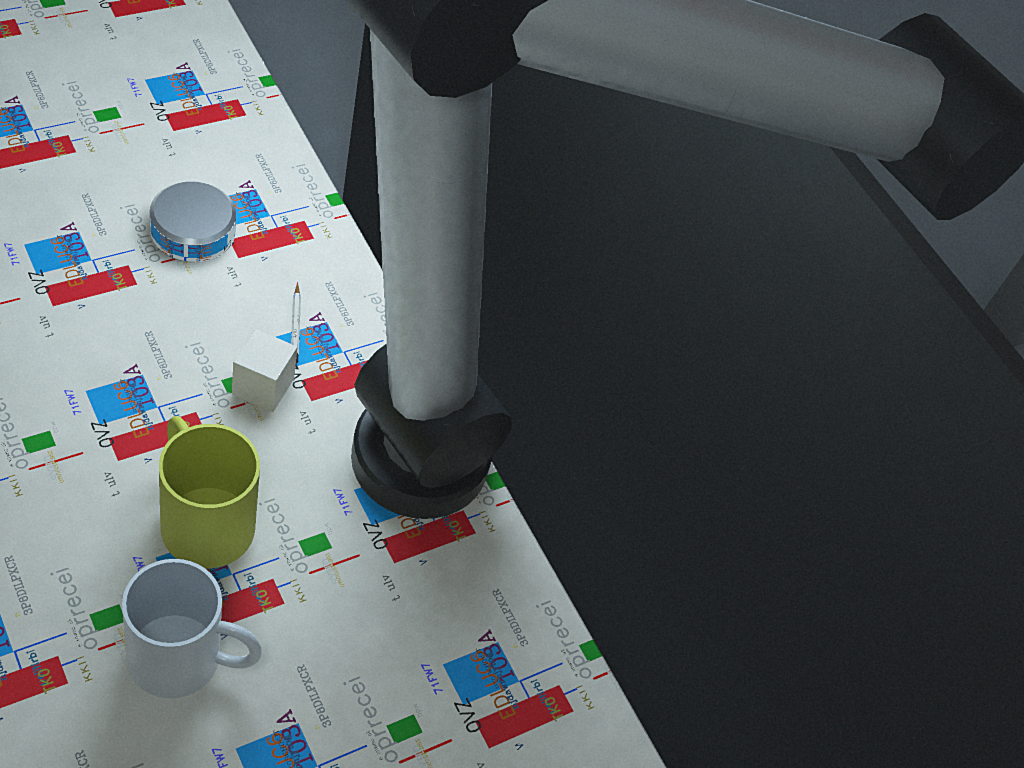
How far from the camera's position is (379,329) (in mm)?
1429

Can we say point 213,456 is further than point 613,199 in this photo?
No

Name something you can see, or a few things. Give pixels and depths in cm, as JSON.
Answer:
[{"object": "mug", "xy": [174, 617], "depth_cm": 120.6}]

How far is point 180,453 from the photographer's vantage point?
1.22m

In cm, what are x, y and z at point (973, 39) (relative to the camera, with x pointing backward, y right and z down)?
(-323.2, 104.7, -78.1)

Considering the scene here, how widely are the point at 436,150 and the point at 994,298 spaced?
2016 millimetres

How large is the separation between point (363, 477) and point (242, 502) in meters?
0.15

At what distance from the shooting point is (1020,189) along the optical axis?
2.96m

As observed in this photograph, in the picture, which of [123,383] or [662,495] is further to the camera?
[662,495]

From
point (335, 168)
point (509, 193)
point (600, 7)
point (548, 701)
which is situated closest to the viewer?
point (600, 7)

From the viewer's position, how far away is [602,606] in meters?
2.04

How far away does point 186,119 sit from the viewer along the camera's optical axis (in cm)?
154.8

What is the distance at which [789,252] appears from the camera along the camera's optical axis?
141.3 centimetres

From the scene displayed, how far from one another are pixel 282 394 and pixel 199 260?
0.18 m

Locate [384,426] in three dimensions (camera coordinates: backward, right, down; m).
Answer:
(-1.252, -0.112, 0.037)

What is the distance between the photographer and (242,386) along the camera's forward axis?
1334mm

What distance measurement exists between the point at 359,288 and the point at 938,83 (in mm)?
672

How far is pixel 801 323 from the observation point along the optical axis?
142.9 cm
